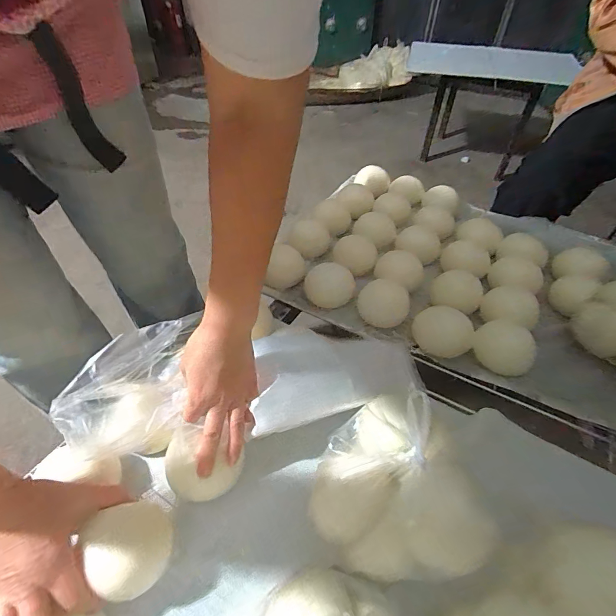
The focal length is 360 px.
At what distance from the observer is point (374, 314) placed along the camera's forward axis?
604 millimetres

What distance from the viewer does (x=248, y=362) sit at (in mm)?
389

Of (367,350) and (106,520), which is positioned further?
(367,350)

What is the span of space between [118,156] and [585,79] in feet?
4.21

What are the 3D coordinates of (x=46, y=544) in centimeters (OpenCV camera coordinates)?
(-22.2, 20.0, 30.3)

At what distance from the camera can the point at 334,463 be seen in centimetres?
38.4

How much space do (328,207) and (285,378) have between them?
1.582ft

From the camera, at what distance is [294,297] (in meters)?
0.66

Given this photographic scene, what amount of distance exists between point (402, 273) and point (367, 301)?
77 millimetres

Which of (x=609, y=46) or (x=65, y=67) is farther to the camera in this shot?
(x=609, y=46)

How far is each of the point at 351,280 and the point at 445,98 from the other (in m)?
2.44

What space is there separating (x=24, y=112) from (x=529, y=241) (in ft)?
2.83

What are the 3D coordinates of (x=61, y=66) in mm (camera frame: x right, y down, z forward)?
(-253, -249, 368)

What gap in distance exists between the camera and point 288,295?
667 mm

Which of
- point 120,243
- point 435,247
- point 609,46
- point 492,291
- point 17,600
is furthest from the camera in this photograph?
point 609,46

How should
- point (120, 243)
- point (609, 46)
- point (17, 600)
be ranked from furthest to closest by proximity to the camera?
point (609, 46)
point (120, 243)
point (17, 600)

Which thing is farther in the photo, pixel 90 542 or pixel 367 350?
pixel 367 350

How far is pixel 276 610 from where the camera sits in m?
0.31

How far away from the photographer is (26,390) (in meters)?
0.52

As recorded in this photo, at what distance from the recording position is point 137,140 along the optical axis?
1.613 feet

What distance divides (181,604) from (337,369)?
0.29 metres

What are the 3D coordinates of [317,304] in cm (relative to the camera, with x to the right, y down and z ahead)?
(1.7, -0.6, 64.2)

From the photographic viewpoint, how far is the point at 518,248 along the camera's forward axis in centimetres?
77.4
